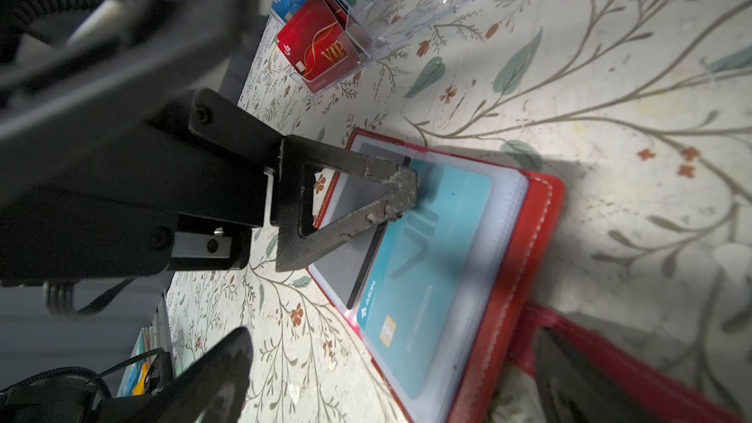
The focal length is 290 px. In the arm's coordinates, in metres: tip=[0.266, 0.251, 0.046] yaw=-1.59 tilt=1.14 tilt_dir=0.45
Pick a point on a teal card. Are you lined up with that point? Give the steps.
Teal card: pixel (426, 249)
Spot straight below the gripper: (431, 343)
Error right in the image ≈ 0.000 m
Error up in the image ≈ 0.033 m
Image right, in the arm's axes = (cos(yaw), sin(yaw)) = (cos(-1.59), sin(-1.59)) = (-0.019, -1.000)
Image up, in the arm's axes = (-sin(yaw), cos(yaw)) = (1.000, -0.019)
Move = error right × image right + error up × image up = 0.000 × (-0.019, -1.000) + 0.033 × (1.000, -0.019) = (0.033, -0.001) m
New position = tip + move = (0.266, 0.251) + (0.033, -0.001) = (0.299, 0.250) m
Distance to move = √(0.033² + (-0.001)²) = 0.033 m
Lined up (within 0.02 m)? 0.033 ≥ 0.02, so no
